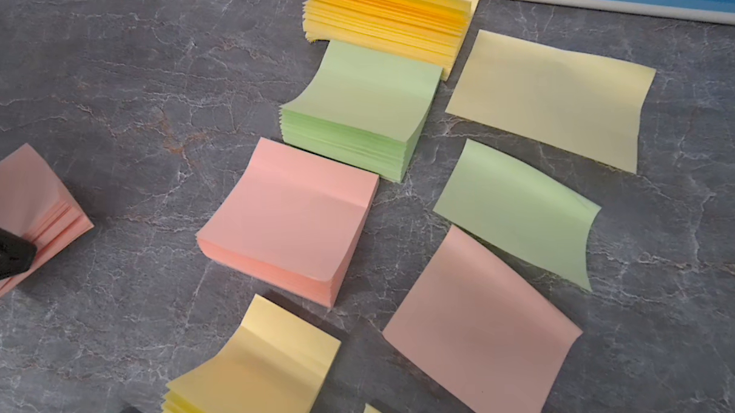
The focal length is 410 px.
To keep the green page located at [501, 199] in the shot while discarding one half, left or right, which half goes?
left
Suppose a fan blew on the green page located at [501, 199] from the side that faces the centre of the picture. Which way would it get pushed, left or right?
right
